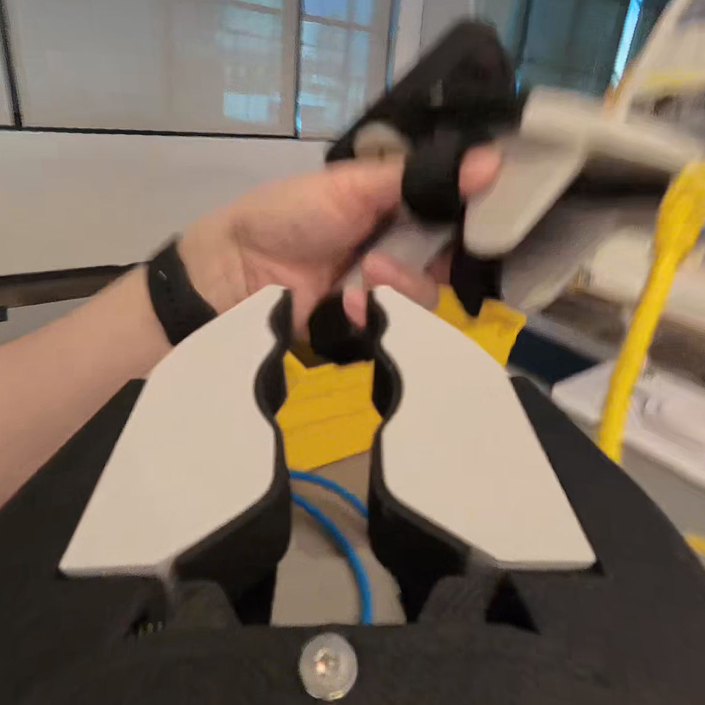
Need depth of the yellow plastic bin at (333,413) from the camera. Measure in meters. Answer in a sentence. -> From the look of it, the yellow plastic bin at (333,413) is 0.38 m from the camera.
How far does the spot at (182,177) lie from the point of view of this shot? Measure in meters. Answer in a sentence. -> The estimated depth of the spot at (182,177) from the camera is 2.77 m.
How far off is the spot at (168,75) from whoever took this picture? Measure in meters. Answer in a sentence. -> The spot at (168,75) lies at roughly 2.56 m from the camera.
Quick sanity check: the spot at (345,84) more than 7 m out from the camera? Reply YES or NO. -> NO
